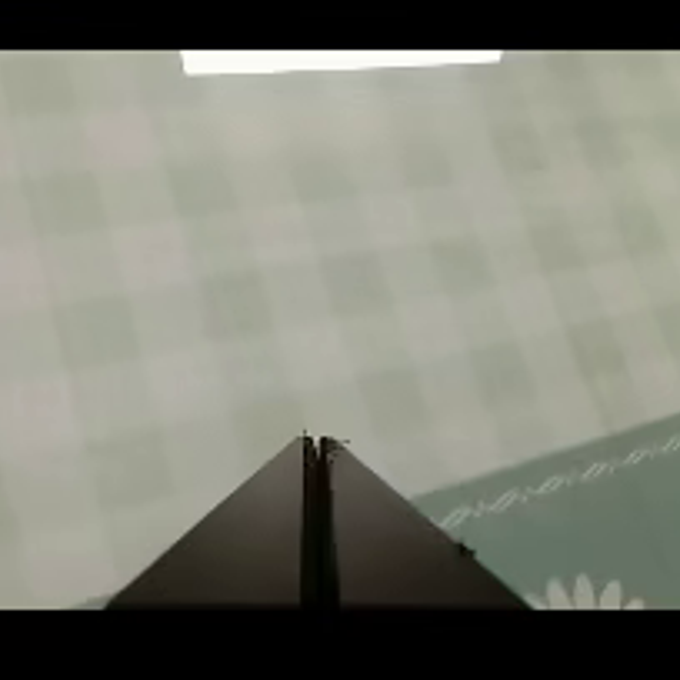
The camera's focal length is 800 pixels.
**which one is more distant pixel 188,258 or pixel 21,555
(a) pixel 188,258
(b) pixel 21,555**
(a)

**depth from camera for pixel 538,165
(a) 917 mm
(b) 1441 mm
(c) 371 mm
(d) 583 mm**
(d)

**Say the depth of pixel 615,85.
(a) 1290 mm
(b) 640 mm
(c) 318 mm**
(b)

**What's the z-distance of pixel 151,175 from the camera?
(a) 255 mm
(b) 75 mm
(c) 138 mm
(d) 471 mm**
(d)

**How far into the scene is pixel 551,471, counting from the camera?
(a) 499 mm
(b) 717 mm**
(a)

